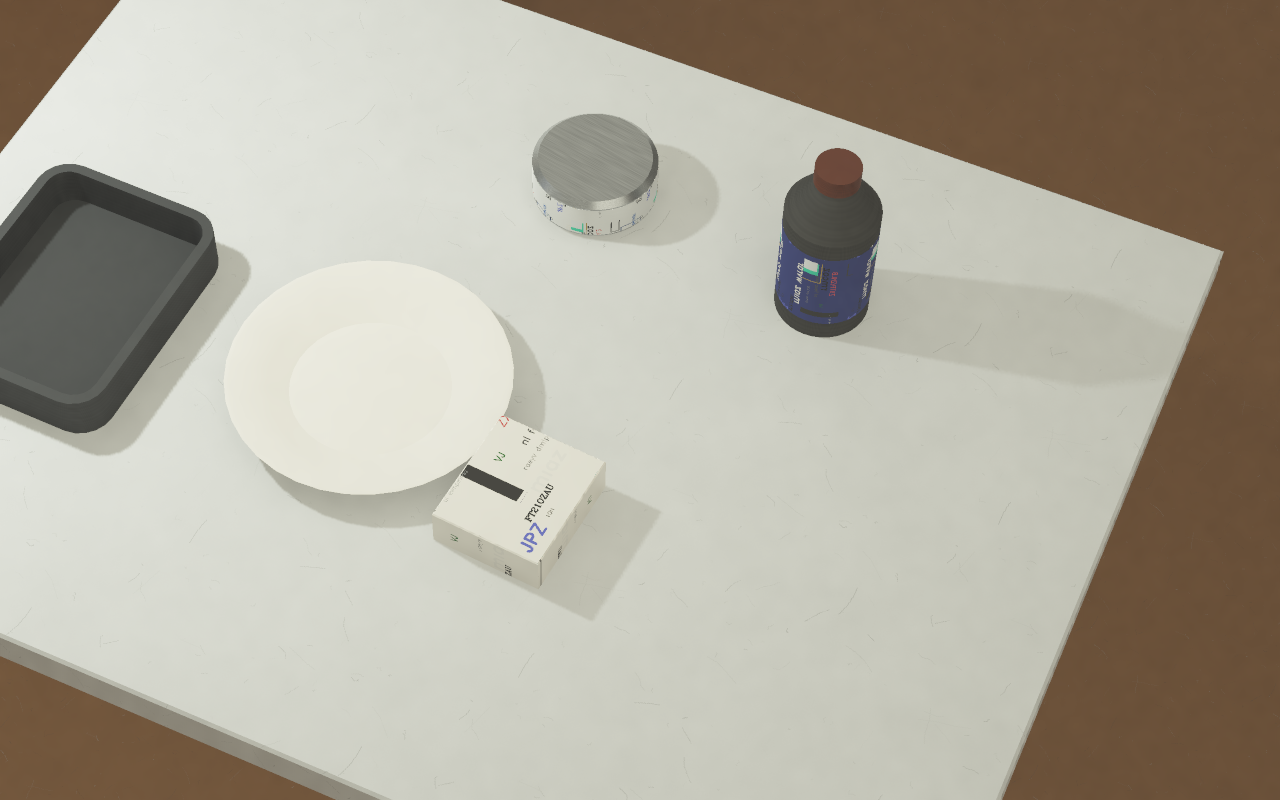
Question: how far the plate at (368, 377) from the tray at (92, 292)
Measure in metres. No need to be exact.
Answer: 0.2 metres

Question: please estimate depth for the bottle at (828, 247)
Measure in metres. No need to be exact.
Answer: 1.6 metres

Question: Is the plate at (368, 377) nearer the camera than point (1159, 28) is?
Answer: yep

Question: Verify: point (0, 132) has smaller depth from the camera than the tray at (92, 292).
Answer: nope

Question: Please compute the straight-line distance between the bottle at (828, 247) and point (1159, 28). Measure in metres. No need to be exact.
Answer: 1.7 metres

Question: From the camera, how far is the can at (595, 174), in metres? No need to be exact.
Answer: 1.7 metres

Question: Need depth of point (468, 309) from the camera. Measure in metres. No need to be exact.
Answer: 1.7 metres

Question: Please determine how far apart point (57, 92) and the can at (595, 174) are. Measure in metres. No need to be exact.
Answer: 0.4 metres

